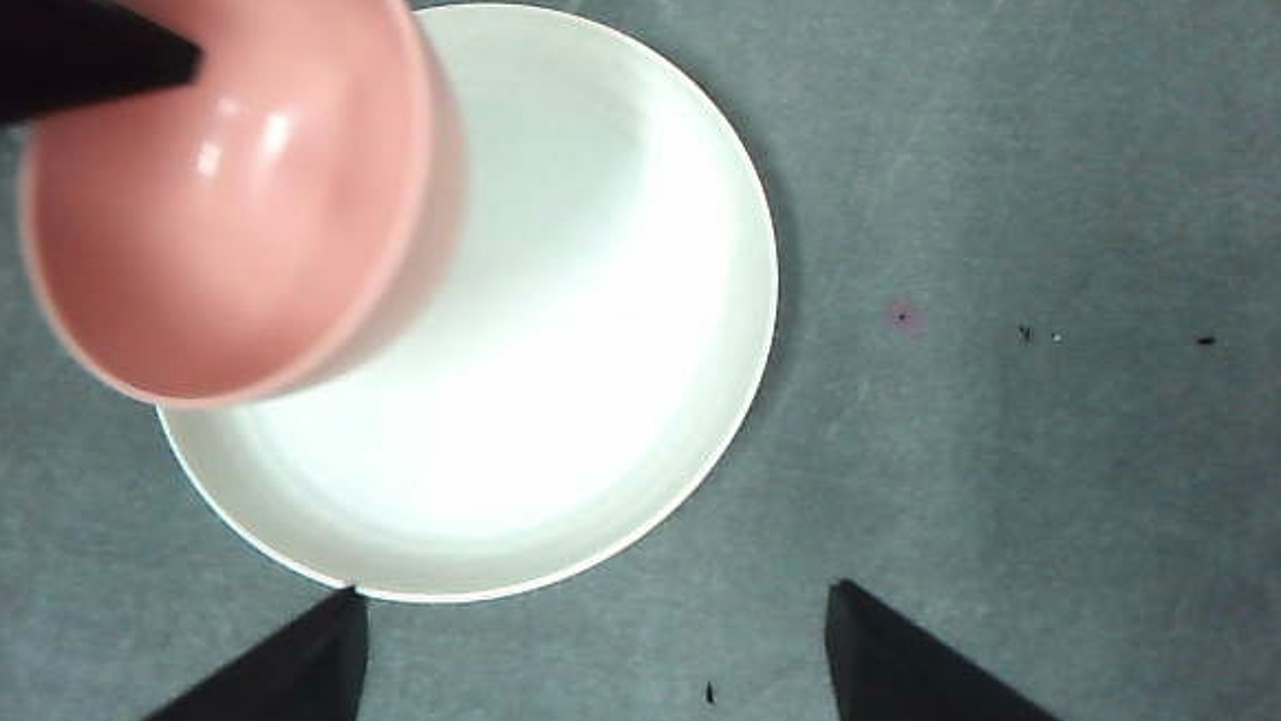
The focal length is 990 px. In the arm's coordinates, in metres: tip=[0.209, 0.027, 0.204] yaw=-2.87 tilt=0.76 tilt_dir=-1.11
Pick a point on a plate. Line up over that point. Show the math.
Plate: at (576, 316)
Spot straight below the gripper: (694, 703)
Offset right in the image ~ -0.035 m
Offset up in the image ~ 0.120 m
Image right, in the arm's axes = (cos(yaw), sin(yaw)) = (cos(-2.87), sin(-2.87)) = (-0.963, -0.268)
Image up, in the arm's axes = (-sin(yaw), cos(yaw)) = (0.268, -0.963)
Move = offset right * image right + offset up * image up = -0.035 * (-0.963, -0.268) + 0.120 * (0.268, -0.963) = (0.066, -0.106) m
Goal = tip + move = (0.209, 0.027) + (0.066, -0.106) = (0.275, -0.079) m
Distance to move = sqrt(0.066**2 + (-0.106)**2) = 0.125 m
Lined up already (within 0.02 m)? 0.125 >= 0.02, so no
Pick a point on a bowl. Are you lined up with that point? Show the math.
Bowl: at (234, 162)
Spot straight below the gripper: (694, 703)
Offset right in the image ~ -0.117 m
Offset up in the image ~ 0.135 m
Image right, in the arm's axes = (cos(yaw), sin(yaw)) = (cos(-2.87), sin(-2.87)) = (-0.963, -0.268)
Image up, in the arm's axes = (-sin(yaw), cos(yaw)) = (0.268, -0.963)
Move = offset right * image right + offset up * image up = -0.117 * (-0.963, -0.268) + 0.135 * (0.268, -0.963) = (0.149, -0.099) m
Goal = tip + move = (0.209, 0.027) + (0.149, -0.099) = (0.358, -0.072) m
Distance to move = sqrt(0.149**2 + (-0.099)**2) = 0.179 m
Lined up (within 0.02 m)? 0.179 >= 0.02, so no
